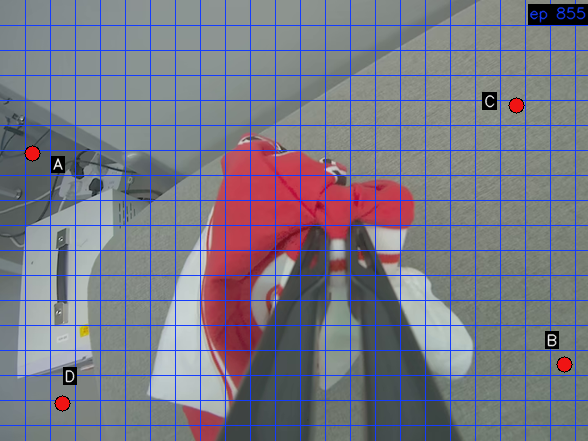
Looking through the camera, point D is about 78.8 centimetres away.
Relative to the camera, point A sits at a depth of 110.8 centimetres.
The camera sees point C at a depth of 24.5 centimetres.
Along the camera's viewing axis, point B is 19.0 centimetres out.
